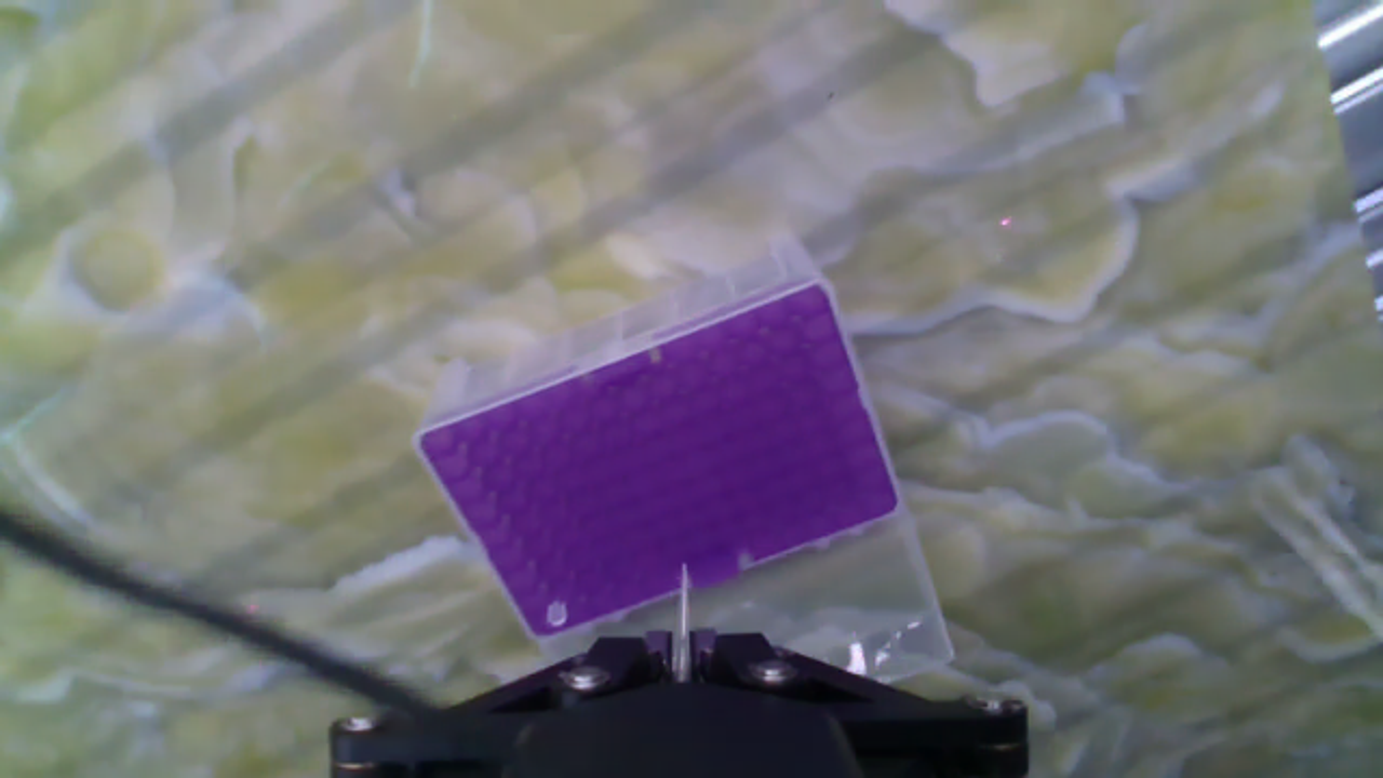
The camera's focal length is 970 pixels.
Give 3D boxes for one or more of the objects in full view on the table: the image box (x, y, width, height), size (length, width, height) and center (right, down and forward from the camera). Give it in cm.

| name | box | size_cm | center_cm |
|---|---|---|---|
| purple pipette tip box | [415, 253, 484, 385] | [11.8, 8.0, 4.6] | [-0.9, 1.3, 29.7] |

